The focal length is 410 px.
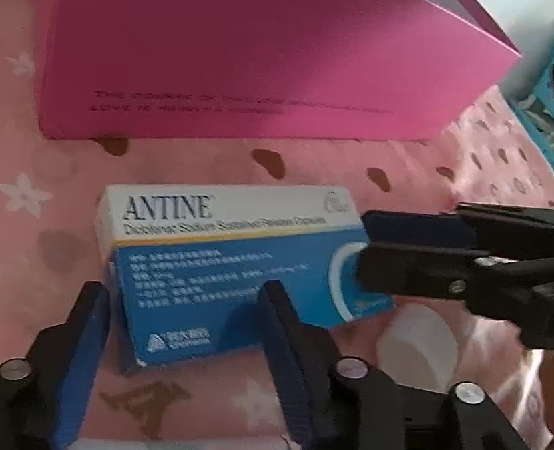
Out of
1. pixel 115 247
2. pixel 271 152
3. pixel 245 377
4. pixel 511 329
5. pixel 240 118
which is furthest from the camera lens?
pixel 511 329

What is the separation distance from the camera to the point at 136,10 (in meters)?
0.111

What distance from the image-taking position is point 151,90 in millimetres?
149

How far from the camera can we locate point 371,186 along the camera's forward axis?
24.2cm

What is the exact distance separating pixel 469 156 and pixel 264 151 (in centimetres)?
22.0

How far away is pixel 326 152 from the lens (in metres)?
0.236

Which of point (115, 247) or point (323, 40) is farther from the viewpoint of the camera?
point (323, 40)

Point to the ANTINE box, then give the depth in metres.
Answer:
(230, 271), 0.133 metres

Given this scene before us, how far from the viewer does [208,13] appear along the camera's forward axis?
0.408ft

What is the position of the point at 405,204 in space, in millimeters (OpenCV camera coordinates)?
(81, -12, 250)

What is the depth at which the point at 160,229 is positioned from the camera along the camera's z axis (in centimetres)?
12.7

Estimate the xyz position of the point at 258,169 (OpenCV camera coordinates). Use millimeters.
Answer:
(-9, -27, 201)

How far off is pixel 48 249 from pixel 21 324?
0.099 ft

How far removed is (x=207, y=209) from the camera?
0.140m

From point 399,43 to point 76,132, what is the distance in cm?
15.5

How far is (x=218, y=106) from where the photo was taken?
174mm

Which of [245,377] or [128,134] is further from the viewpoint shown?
[128,134]

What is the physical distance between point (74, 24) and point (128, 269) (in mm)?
79
